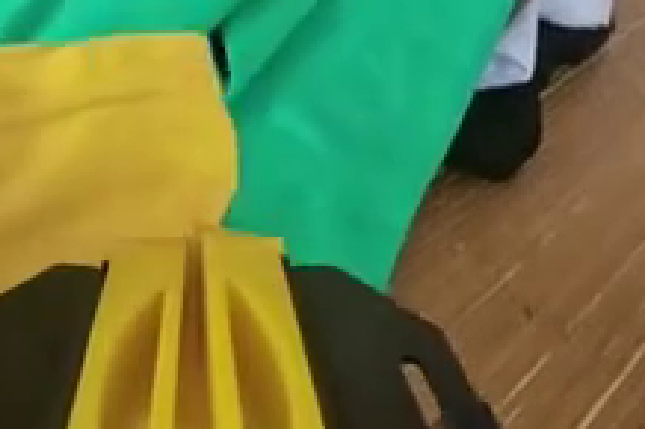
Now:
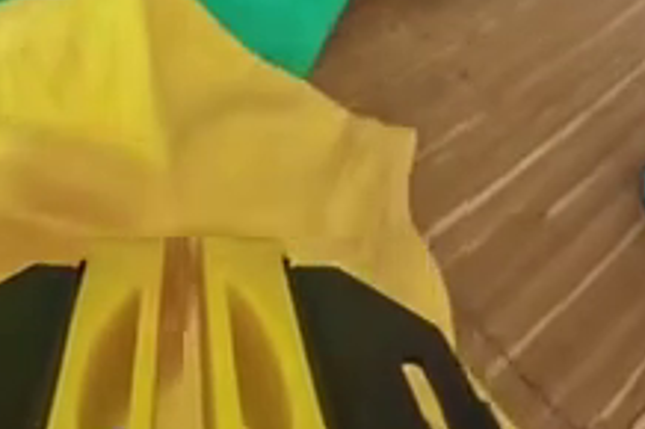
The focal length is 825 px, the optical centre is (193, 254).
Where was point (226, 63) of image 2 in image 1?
hidden
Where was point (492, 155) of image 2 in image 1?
[562, 404]
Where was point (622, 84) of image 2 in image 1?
out of view
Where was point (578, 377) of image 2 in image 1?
out of view
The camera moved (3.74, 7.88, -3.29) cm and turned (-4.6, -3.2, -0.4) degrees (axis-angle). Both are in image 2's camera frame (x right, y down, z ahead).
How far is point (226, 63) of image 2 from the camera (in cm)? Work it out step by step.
In image 1: hidden, so can't triangulate
Depth by eye ≈ 32.1 cm
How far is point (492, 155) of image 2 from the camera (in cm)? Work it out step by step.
In image 1: (562, 404)
Lens distortion: too large to triangulate
Depth by eye ≈ 33.7 cm
